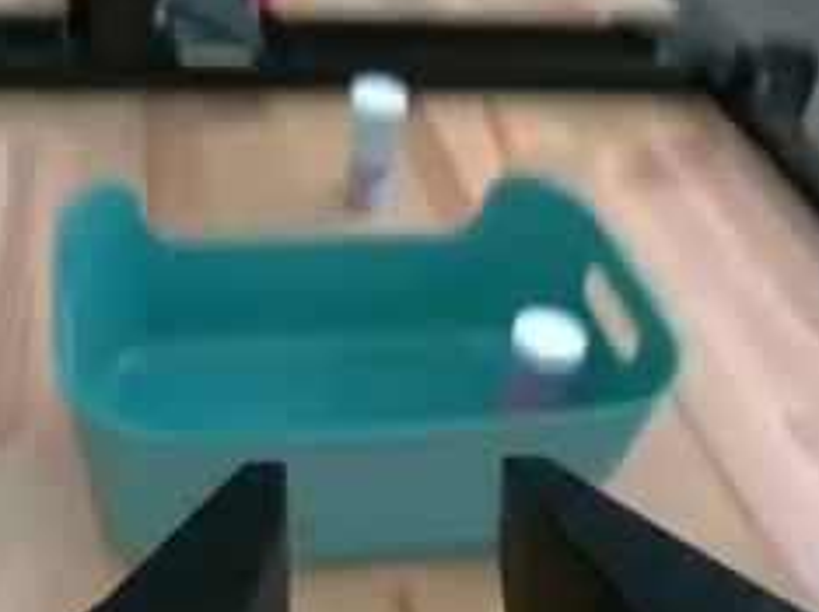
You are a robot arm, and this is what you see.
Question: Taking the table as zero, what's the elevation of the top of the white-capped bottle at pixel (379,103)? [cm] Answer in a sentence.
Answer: Measured up from the table, the highest point of the white-capped bottle at pixel (379,103) is at 5.3 cm.

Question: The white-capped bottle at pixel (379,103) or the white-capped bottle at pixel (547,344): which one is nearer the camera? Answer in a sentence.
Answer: Of the white-capped bottle at pixel (547,344) and the white-capped bottle at pixel (379,103), the one nearer the lens is the white-capped bottle at pixel (547,344).

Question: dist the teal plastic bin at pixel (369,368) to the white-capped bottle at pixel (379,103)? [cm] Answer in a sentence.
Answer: Taking depth into account, the teal plastic bin at pixel (369,368) and the white-capped bottle at pixel (379,103) are 14.2 cm apart.

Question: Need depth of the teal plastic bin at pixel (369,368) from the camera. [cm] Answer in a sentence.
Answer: The photo places the teal plastic bin at pixel (369,368) at a depth of 46.5 cm.

